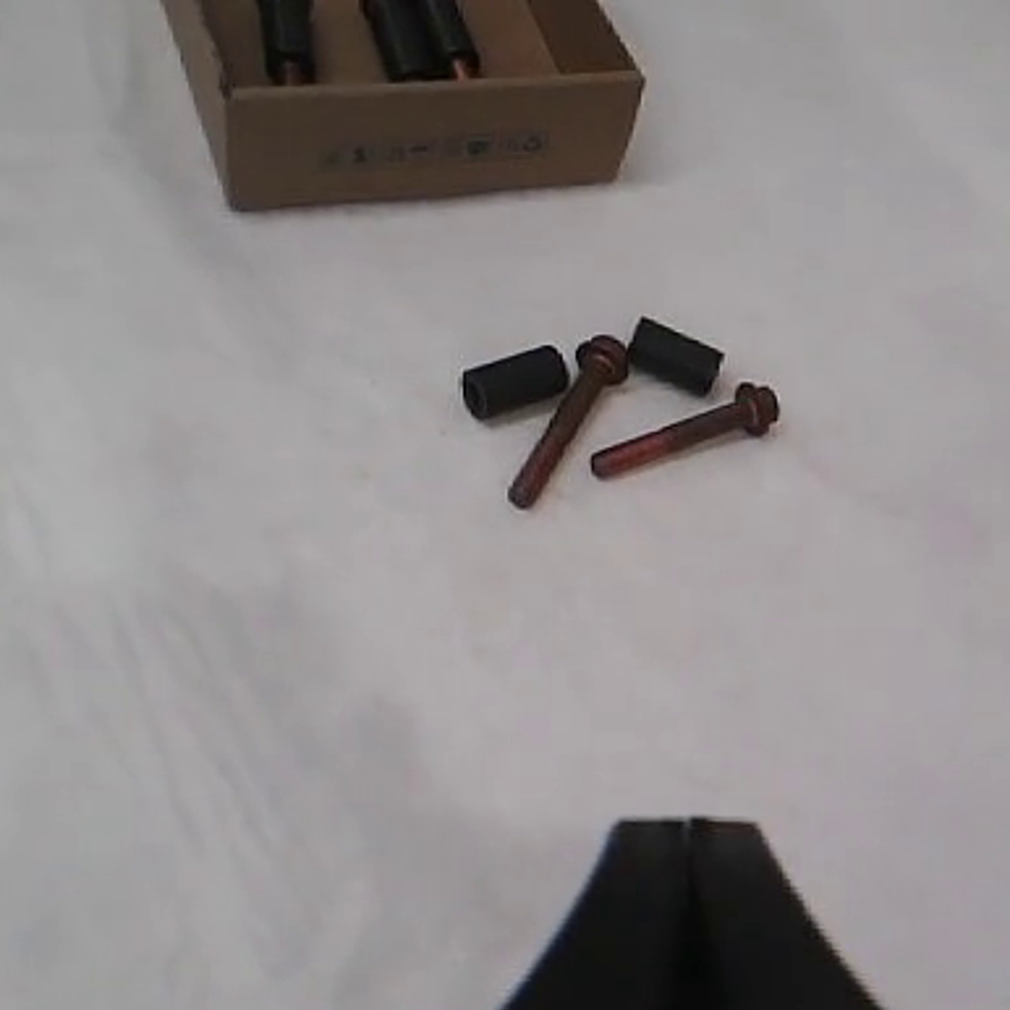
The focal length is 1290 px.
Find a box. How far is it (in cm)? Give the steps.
Position in the image: (548, 119)
Opposite edges: (197, 104), (637, 104)
Span in the image = 637 - 197 = 440 px
True span: about 15.2 cm
Distance = focal length * true span / span in the image = 1290 * 15.2 / 440 = 44.6 cm
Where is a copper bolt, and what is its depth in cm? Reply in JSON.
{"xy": [605, 365], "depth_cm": 44.5}
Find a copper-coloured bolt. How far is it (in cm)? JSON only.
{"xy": [757, 406], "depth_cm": 45.3}
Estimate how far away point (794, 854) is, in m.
0.39
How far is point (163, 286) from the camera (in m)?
0.43
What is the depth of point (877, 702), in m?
0.42
